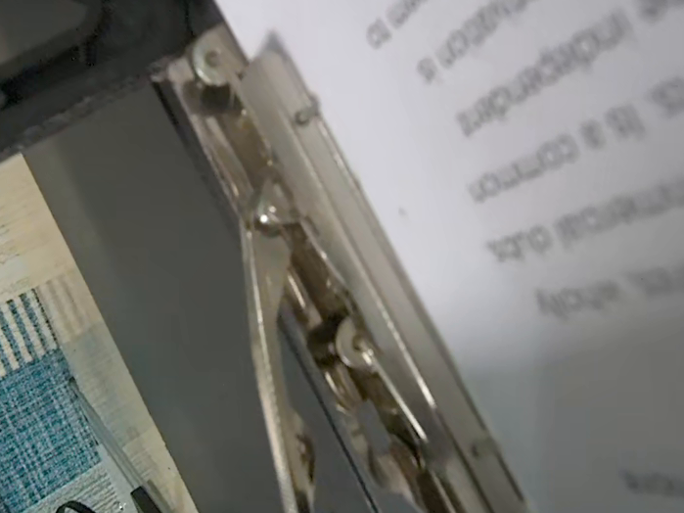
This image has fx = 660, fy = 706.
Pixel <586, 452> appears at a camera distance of 86 mm.
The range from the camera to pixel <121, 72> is 113 mm.
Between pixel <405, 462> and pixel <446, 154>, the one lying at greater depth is pixel <405, 462>.
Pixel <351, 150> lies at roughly 95 mm from the camera.
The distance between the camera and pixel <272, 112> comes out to 103 mm.
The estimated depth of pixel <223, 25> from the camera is 109 mm.
